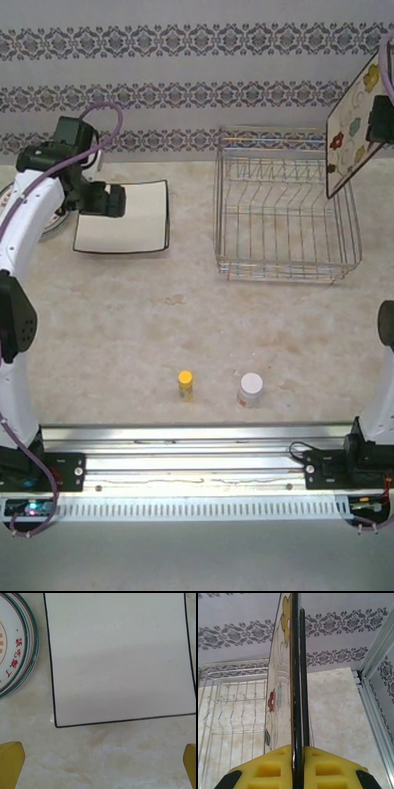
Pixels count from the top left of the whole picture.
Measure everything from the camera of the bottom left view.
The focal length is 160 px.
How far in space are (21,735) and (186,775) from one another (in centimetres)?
28.8

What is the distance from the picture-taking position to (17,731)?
276 millimetres

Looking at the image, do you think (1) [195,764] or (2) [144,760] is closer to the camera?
(1) [195,764]

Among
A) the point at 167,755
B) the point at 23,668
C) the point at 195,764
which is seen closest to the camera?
the point at 195,764

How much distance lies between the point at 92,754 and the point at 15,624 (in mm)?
239

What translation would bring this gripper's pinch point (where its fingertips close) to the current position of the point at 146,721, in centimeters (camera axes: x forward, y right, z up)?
(17.5, 7.9, -1.6)

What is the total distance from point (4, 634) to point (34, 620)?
0.050 metres

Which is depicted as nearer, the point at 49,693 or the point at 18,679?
the point at 18,679

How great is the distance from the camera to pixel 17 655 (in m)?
0.244

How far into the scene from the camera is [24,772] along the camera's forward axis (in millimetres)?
274

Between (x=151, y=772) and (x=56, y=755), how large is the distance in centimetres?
16.5

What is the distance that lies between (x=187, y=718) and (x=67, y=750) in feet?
0.692

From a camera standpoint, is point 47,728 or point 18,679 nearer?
point 18,679

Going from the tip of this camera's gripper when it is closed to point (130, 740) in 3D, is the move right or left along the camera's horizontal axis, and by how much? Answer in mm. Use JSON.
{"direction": "right", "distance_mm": 51}

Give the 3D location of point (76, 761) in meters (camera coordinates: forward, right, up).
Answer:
(0.272, -0.036, -0.119)

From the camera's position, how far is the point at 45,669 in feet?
0.907

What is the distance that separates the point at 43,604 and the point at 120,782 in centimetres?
33.2

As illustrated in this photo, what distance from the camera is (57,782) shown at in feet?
0.893

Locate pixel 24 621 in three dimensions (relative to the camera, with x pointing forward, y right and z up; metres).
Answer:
(0.240, -0.109, 0.103)

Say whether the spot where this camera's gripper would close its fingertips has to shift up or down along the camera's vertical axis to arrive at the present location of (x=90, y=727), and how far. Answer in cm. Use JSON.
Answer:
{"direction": "down", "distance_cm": 2.7}

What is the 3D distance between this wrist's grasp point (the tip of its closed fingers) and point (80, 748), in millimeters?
192

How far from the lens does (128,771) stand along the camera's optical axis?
268 millimetres

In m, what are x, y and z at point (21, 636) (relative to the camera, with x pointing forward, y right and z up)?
(0.242, -0.114, 0.081)

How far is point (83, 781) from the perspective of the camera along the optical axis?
270 mm

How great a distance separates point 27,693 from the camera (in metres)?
0.277

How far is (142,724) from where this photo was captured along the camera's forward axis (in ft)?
0.881

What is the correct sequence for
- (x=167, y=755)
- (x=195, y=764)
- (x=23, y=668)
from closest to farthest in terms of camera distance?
(x=195, y=764), (x=23, y=668), (x=167, y=755)
